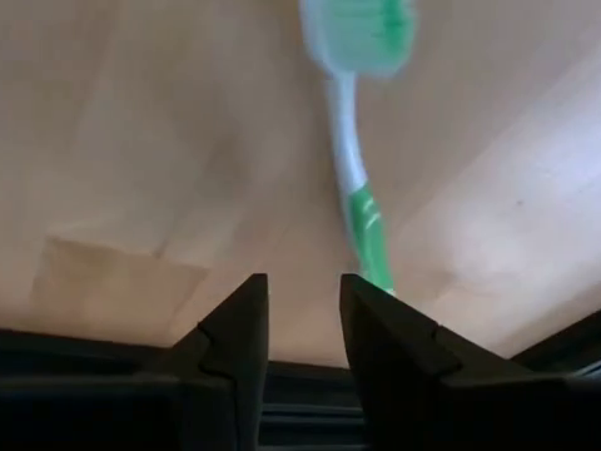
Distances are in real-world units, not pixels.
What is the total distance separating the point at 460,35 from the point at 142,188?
8.2 centimetres

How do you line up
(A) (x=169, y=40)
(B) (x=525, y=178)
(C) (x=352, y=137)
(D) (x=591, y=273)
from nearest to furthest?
(A) (x=169, y=40)
(C) (x=352, y=137)
(B) (x=525, y=178)
(D) (x=591, y=273)

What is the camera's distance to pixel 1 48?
0.233ft

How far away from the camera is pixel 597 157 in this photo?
12.8 cm

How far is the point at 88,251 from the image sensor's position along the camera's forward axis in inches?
4.48

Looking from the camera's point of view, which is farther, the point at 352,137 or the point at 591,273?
the point at 591,273

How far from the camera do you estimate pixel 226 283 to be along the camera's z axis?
0.452 feet

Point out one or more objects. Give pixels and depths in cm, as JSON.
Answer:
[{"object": "green-and-white toothbrush", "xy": [348, 152], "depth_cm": 10.5}]

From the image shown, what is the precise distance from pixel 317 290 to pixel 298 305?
11mm

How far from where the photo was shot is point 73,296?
0.416 ft

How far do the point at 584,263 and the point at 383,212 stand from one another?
4.14 inches

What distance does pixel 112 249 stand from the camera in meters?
0.115

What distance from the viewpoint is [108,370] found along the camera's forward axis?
0.150 metres

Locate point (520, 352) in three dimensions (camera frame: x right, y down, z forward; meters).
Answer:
(0.124, 0.072, 0.238)

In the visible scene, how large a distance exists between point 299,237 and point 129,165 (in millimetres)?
55

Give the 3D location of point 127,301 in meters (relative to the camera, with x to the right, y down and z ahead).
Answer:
(-0.059, 0.026, 0.134)

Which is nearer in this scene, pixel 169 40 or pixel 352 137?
pixel 169 40

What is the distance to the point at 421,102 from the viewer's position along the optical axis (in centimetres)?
10.0
